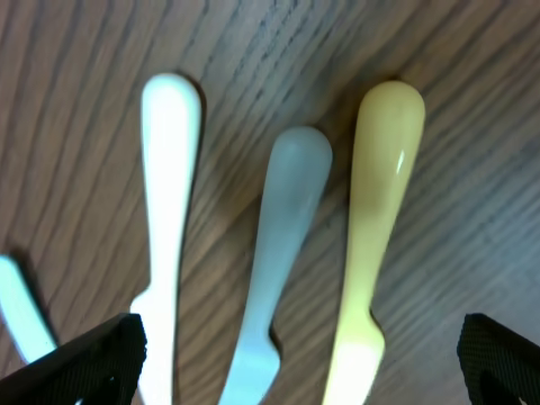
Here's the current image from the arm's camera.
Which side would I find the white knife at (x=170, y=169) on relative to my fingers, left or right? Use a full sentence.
In this image, the white knife at (x=170, y=169) sits on the gripper's left.
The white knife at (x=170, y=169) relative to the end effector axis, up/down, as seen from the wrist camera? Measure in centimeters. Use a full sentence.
In the tool frame, the white knife at (x=170, y=169)'s up/down displacement from the approach line is 2 centimeters up.
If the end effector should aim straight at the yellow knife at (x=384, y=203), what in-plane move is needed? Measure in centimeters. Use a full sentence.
The horizontal and vertical correction to target the yellow knife at (x=384, y=203) is 3 centimeters right and 1 centimeter up.
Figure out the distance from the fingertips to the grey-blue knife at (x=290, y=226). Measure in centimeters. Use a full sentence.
The gap between the jaw tips and the grey-blue knife at (x=290, y=226) is about 6 centimeters.
